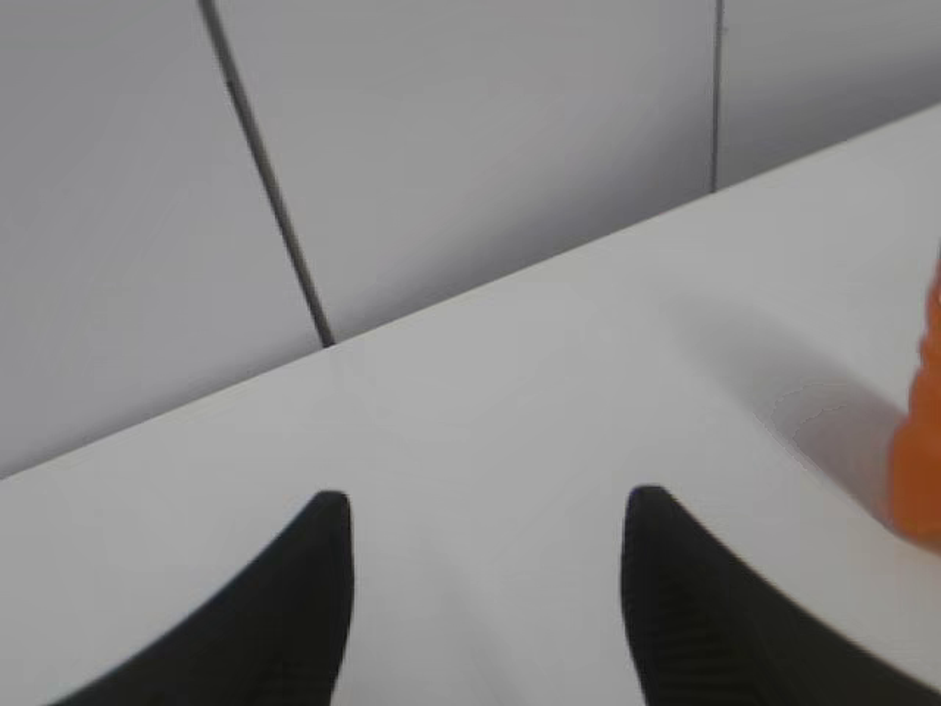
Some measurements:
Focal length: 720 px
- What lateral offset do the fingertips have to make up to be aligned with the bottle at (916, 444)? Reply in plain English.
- It's 164 mm right.
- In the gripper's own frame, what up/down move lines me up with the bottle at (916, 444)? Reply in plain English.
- It's 64 mm down.
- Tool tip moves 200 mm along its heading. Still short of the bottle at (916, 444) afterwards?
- no
